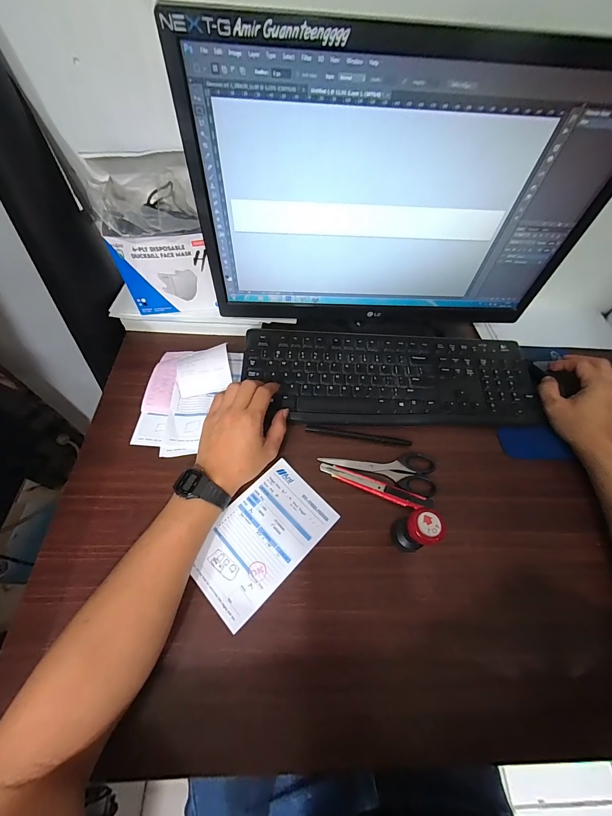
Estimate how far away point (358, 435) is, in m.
0.43
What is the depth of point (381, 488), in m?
0.39
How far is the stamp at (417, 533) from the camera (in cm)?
33.6
